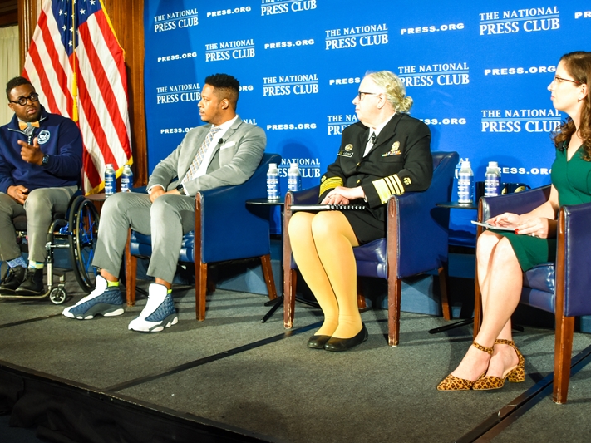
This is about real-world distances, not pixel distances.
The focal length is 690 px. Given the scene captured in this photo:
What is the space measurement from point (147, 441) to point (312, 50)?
2.57 m

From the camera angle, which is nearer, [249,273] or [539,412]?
[539,412]

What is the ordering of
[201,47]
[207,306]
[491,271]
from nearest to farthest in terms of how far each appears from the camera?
[491,271] < [207,306] < [201,47]

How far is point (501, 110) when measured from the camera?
3361mm

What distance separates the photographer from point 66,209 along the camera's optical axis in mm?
4038

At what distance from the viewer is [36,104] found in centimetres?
426

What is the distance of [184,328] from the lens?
331 cm

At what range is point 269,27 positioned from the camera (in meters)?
4.20

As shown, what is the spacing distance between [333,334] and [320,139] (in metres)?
1.47

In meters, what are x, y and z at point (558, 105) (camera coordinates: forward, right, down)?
(2.42, 0.93, -0.41)

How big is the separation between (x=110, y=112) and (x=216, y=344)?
8.14 ft

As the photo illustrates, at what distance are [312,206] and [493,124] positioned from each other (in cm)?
108

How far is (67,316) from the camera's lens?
3544mm

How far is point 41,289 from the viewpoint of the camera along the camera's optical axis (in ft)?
13.1

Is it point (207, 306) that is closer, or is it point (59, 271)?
point (207, 306)

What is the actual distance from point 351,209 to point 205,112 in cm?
116

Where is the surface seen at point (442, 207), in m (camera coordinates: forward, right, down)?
(3.08, 0.66, -0.06)

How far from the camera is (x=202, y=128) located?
391 cm

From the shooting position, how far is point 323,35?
3.95 m

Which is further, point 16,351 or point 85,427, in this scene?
point 16,351

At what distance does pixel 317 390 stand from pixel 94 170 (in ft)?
10.4

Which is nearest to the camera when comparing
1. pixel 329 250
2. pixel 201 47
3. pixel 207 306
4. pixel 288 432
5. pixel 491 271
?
pixel 288 432

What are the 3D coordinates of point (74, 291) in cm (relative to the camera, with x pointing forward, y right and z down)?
(427, -136, 43)
